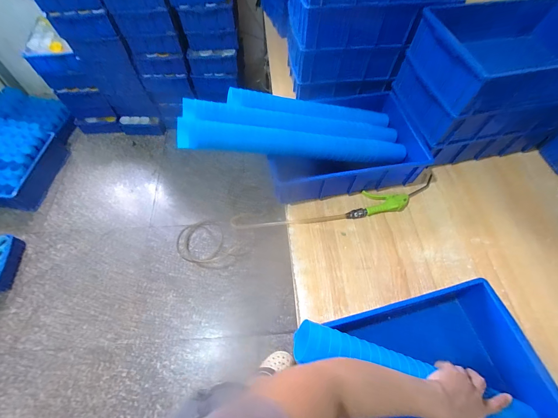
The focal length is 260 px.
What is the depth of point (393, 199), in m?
0.71
